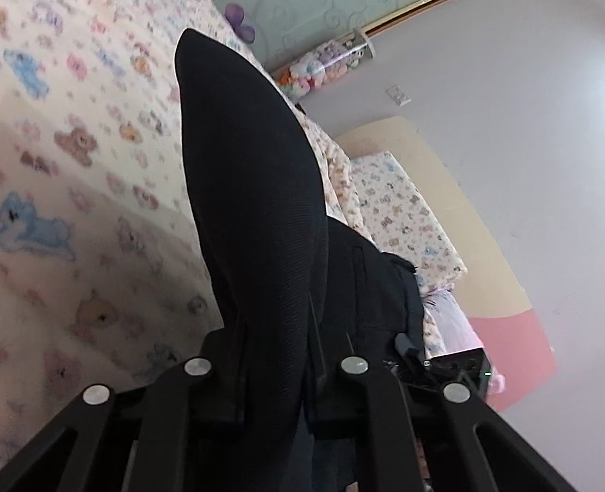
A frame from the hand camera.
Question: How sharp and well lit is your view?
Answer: The view is softly lit and slightly grainy, with the background a little soft and the lower left in shadow.

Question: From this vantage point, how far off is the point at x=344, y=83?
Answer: The estimated depth of the point at x=344, y=83 from the camera is 2.09 metres.

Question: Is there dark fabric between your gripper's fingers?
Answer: Yes, a piece of black fabric is between my fingers.

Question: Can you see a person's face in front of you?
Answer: No, no face is visible.

